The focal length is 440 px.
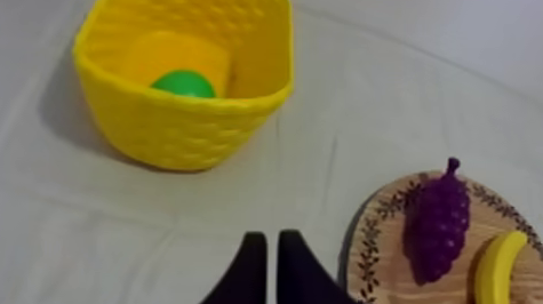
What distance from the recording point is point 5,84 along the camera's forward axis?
43.3 cm

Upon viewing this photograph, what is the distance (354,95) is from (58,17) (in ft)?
1.353

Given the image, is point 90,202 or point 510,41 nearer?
point 90,202

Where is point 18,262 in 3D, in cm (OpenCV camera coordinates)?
(-22.0, 9.4, 33.0)

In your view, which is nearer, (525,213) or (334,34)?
(525,213)

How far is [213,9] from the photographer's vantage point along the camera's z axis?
1.657 feet

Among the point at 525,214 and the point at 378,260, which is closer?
the point at 378,260

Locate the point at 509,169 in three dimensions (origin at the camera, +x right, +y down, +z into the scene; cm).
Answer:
(36.3, 2.4, 60.4)

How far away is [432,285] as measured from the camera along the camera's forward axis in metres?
0.437

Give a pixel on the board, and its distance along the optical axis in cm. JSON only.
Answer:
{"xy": [398, 282], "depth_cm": 42.6}

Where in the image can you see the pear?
(182, 85)

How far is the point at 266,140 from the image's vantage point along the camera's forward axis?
49.9 centimetres

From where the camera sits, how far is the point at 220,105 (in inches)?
13.36

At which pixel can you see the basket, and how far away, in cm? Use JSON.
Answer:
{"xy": [181, 132], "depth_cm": 36.3}

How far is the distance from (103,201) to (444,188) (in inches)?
13.71

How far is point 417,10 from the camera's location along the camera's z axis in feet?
2.165

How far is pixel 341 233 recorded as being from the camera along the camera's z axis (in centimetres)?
45.0

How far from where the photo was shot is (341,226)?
0.455 m

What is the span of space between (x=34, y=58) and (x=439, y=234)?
49.7 centimetres

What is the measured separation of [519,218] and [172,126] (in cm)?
46.1
